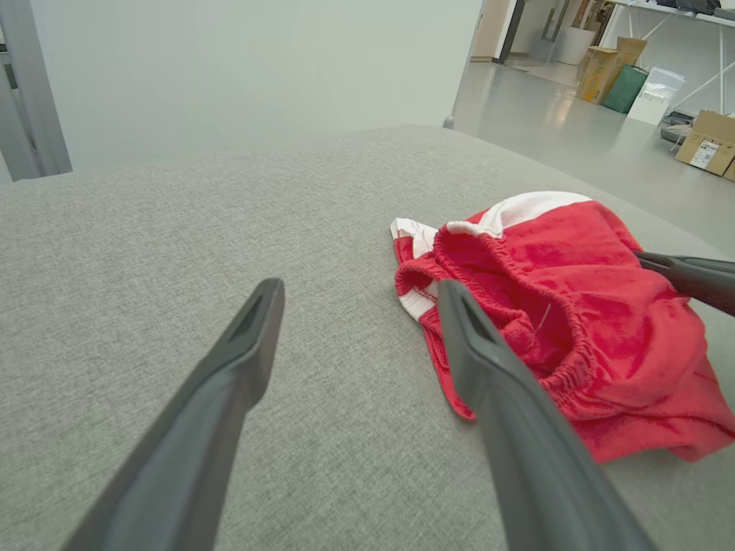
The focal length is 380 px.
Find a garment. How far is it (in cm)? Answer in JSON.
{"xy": [577, 338], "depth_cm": 18.2}
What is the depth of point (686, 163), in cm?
206.1
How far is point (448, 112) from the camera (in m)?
1.09
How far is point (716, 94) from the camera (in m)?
2.71
